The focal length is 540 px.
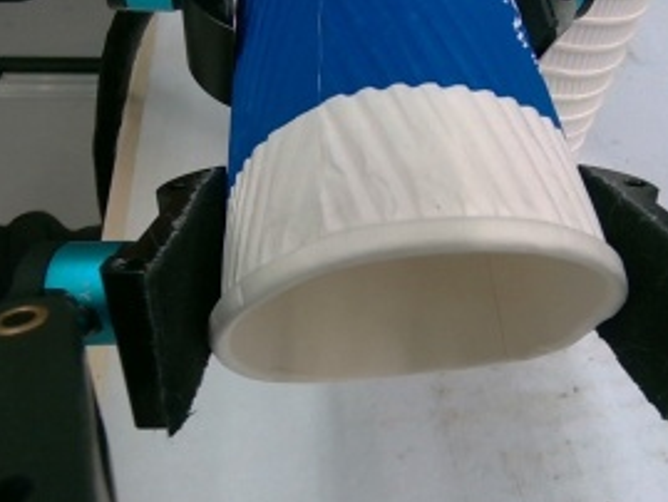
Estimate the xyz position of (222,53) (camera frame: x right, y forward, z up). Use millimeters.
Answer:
(-22, 107, 39)

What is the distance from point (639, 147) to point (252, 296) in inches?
14.14

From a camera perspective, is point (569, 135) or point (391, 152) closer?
point (391, 152)

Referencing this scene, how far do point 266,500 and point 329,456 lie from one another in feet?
0.09

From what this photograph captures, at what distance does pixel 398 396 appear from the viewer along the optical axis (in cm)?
23.6

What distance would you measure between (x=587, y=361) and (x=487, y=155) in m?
0.22

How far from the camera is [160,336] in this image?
0.248 ft

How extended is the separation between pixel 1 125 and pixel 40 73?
0.20 m

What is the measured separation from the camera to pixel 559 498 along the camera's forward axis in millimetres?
211

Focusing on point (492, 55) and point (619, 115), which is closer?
point (492, 55)

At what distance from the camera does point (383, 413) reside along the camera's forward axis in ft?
0.76

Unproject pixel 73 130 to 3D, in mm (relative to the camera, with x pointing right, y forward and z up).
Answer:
(-579, 1215, 269)

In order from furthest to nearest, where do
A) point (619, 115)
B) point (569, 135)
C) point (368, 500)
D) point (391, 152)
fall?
point (619, 115) > point (569, 135) > point (368, 500) > point (391, 152)

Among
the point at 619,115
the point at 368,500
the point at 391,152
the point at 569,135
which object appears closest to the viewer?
the point at 391,152

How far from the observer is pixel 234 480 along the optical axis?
212mm

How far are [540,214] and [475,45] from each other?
0.094 feet

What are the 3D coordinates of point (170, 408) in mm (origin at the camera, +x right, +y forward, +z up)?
(-24, 81, -23)

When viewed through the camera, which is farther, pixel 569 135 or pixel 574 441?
pixel 569 135

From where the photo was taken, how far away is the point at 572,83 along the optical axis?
0.27m

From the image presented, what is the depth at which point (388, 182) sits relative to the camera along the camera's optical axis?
0.06 m

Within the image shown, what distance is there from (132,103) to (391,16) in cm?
31.7

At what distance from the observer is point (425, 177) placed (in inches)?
2.53

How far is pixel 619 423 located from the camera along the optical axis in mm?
231
